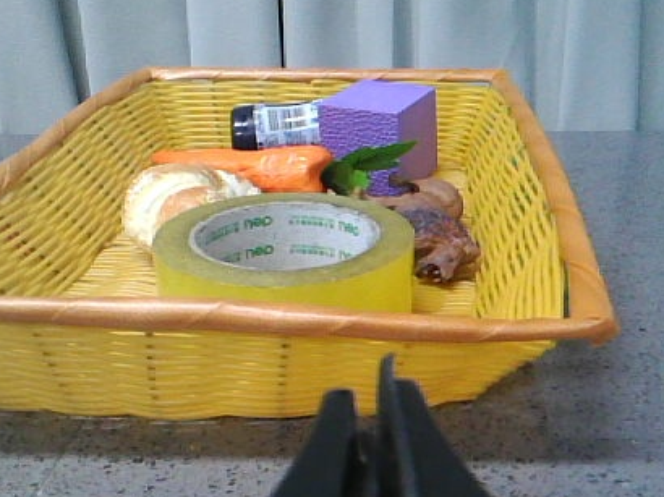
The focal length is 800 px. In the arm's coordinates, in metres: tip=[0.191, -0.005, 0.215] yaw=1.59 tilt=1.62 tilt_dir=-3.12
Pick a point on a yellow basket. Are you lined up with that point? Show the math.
Yellow basket: at (235, 347)
Where the gripper would land if it went straight down: below the image
Gap right in the image ≈ -0.047 m
Gap up in the image ≈ 0.139 m
Image right, in the arm's axes = (cos(yaw), sin(yaw)) = (cos(1.59), sin(1.59)) = (-0.019, 1.000)
Image up, in the arm's axes = (-sin(yaw), cos(yaw)) = (-1.000, -0.019)
Move = gap right × image right + gap up × image up = -0.047 × (-0.019, 1.000) + 0.139 × (-1.000, -0.019) = (-0.138, -0.050) m
Goal = tip + move = (0.191, -0.005) + (-0.138, -0.050) = (0.053, -0.055) m
Length of the move = √((-0.138)² + (-0.050)²) = 0.147 m
Lined up (within 0.02 m)? 0.147 ≥ 0.02, so no
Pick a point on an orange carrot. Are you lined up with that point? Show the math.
Orange carrot: at (242, 161)
Where the gripper would land if it went straight down: below the image
Gap right in the image ≈ -0.083 m
Gap up in the image ≈ 0.403 m
Image right, in the arm's axes = (cos(yaw), sin(yaw)) = (cos(1.59), sin(1.59)) = (-0.019, 1.000)
Image up, in the arm's axes = (-sin(yaw), cos(yaw)) = (-1.000, -0.019)
Move = gap right × image right + gap up × image up = -0.083 × (-0.019, 1.000) + 0.403 × (-1.000, -0.019) = (-0.401, -0.091) m
Goal = tip + move = (0.191, -0.005) + (-0.401, -0.091) = (-0.210, -0.096) m
Length of the move = √((-0.401)² + (-0.091)²) = 0.411 m
Lined up (within 0.02 m)? 0.411 ≥ 0.02, so no
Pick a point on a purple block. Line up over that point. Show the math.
Purple block: at (378, 120)
Where the gripper would land if it went straight down: below the image
Gap right in the image ≈ 0.006 m
Gap up in the image ≈ 0.405 m
Image right, in the arm's axes = (cos(yaw), sin(yaw)) = (cos(1.59), sin(1.59)) = (-0.019, 1.000)
Image up, in the arm's axes = (-sin(yaw), cos(yaw)) = (-1.000, -0.019)
Move = gap right × image right + gap up × image up = 0.006 × (-0.019, 1.000) + 0.405 × (-1.000, -0.019) = (-0.405, -0.002) m
Goal = tip + move = (0.191, -0.005) + (-0.405, -0.002) = (-0.214, -0.007) m
Length of the move = √((-0.405)² + (-0.002)²) = 0.405 m
Lined up before the move (within 0.02 m)? 0.405 ≥ 0.02, so no
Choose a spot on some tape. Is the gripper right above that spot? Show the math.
Tape: at (285, 253)
Where the gripper would land if it went straight down: below the image
Gap right in the image ≈ -0.043 m
Gap up in the image ≈ 0.261 m
Image right, in the arm's axes = (cos(yaw), sin(yaw)) = (cos(1.59), sin(1.59)) = (-0.019, 1.000)
Image up, in the arm's axes = (-sin(yaw), cos(yaw)) = (-1.000, -0.019)
Move = gap right × image right + gap up × image up = -0.043 × (-0.019, 1.000) + 0.261 × (-1.000, -0.019) = (-0.260, -0.048) m
Goal = tip + move = (0.191, -0.005) + (-0.260, -0.048) = (-0.069, -0.053) m
Length of the move = √((-0.260)² + (-0.048)²) = 0.264 m
Lined up (within 0.02 m)? 0.264 ≥ 0.02, so no
